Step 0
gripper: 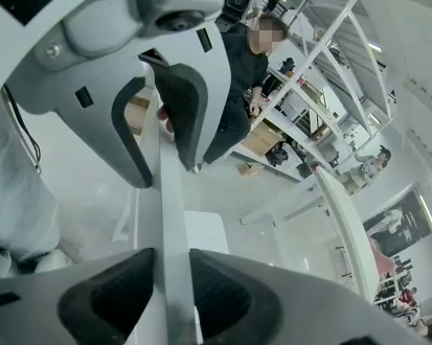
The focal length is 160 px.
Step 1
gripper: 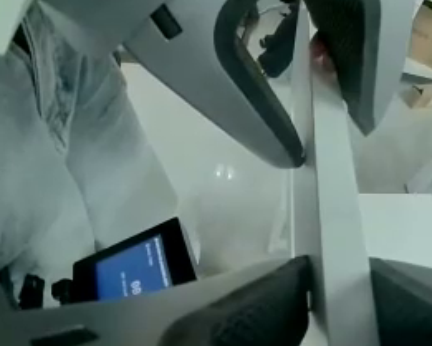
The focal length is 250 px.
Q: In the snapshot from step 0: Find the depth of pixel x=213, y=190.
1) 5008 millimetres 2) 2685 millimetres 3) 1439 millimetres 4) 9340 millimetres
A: 3)
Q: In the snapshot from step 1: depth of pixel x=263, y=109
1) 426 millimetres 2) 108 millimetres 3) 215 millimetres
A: 2)
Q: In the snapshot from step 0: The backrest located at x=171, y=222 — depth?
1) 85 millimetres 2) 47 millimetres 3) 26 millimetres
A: 1)
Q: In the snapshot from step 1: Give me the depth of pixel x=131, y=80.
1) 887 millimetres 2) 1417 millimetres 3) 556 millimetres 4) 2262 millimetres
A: 2)
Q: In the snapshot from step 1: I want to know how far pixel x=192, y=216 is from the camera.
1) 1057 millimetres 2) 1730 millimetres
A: 1)
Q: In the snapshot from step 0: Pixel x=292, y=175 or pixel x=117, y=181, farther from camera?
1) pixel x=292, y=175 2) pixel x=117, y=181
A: 1)
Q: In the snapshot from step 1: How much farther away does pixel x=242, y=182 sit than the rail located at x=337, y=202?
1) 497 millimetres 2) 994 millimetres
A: 2)
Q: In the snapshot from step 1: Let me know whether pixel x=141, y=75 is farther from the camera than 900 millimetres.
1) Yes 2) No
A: 1)
